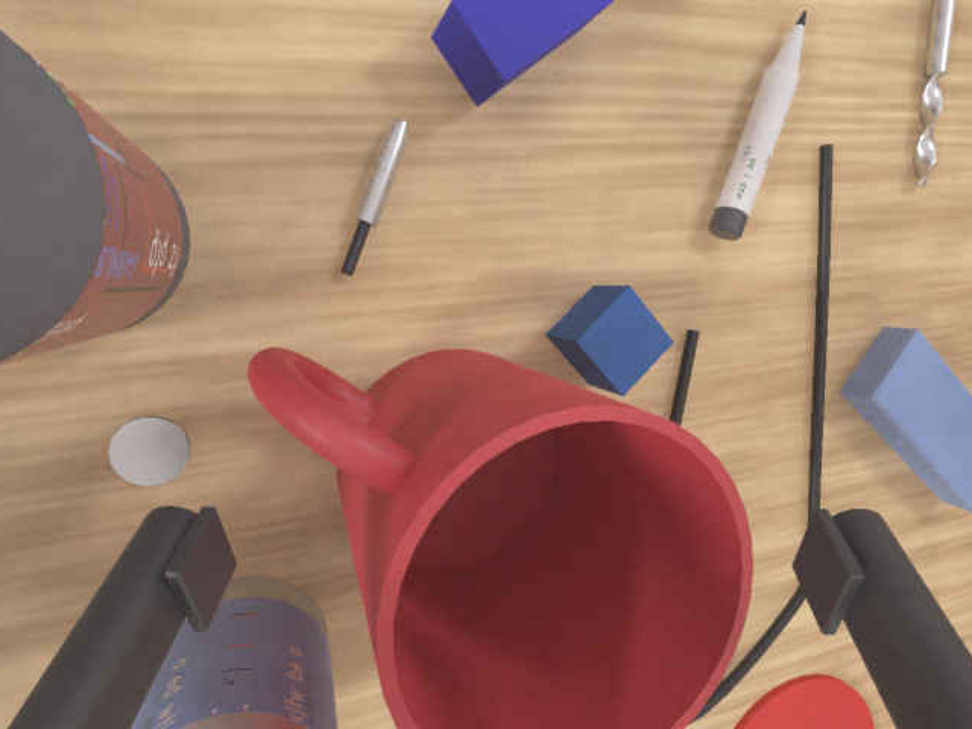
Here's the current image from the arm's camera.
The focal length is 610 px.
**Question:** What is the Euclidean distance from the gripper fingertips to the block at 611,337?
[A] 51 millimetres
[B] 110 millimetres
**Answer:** [B] 110 millimetres

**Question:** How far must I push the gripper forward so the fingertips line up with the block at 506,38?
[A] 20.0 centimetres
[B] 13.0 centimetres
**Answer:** [B] 13.0 centimetres

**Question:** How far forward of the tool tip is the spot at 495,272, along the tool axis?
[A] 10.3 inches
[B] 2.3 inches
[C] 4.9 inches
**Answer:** [C] 4.9 inches

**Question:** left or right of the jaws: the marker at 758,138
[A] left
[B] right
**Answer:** [B] right

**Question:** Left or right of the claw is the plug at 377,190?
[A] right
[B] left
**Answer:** [B] left

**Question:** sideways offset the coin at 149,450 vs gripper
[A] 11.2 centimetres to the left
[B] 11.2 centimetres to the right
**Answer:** [A] 11.2 centimetres to the left

